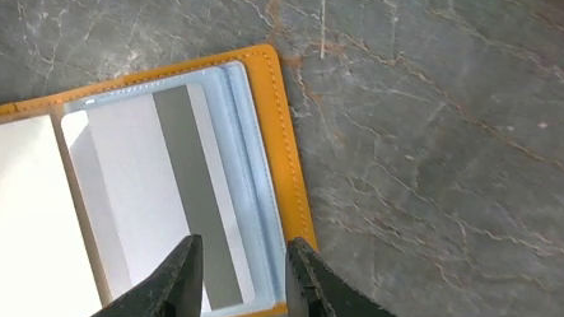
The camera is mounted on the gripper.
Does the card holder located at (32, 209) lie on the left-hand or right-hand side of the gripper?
left
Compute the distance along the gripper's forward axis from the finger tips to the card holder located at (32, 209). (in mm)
39 millimetres
